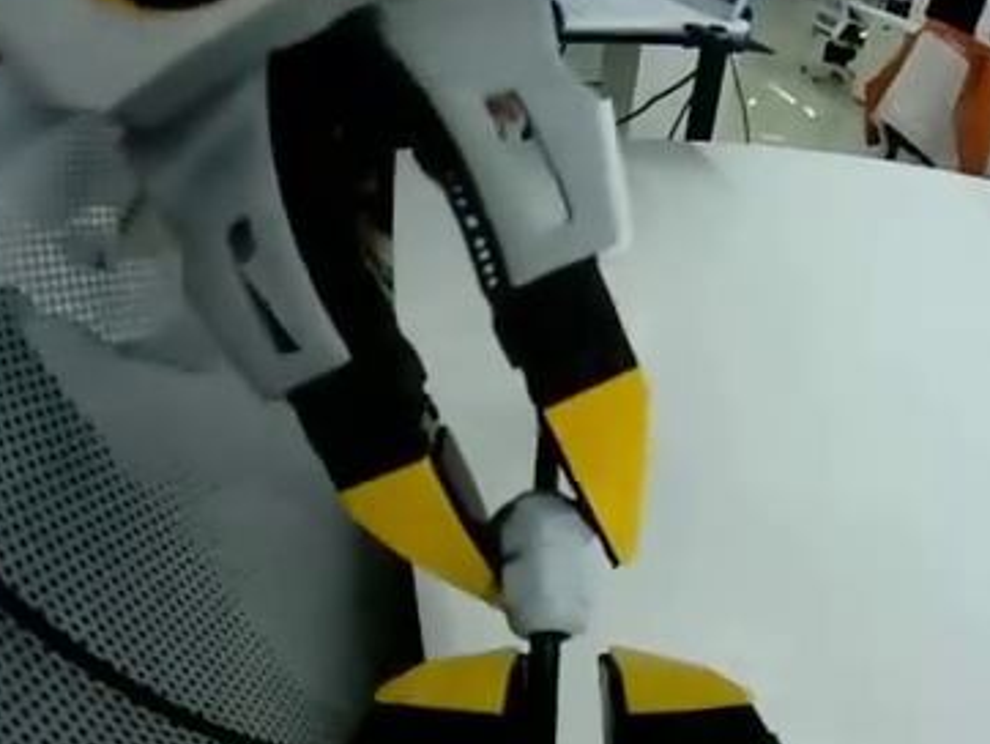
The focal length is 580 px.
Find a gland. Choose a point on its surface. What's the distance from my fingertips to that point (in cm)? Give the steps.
Where the fingertips would meet: pixel (590, 662), depth ~ 12.5 cm
Gland: pixel (548, 562), depth ~ 11.8 cm
Forward = object depth - fingertip depth = 11.8 - 12.5 = -0.7 cm
Right of the fingertips ~ -0.9 cm
Down from the fingertips ~ -2.8 cm
Distance = sqrt(forward**2 + right**2 + down**2) = sqrt((-0.7)**2 + (-0.9)**2 + (-2.8)**2) = 3.0 cm
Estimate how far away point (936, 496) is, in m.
0.28
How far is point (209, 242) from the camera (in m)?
0.09
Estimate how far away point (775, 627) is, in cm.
22.8
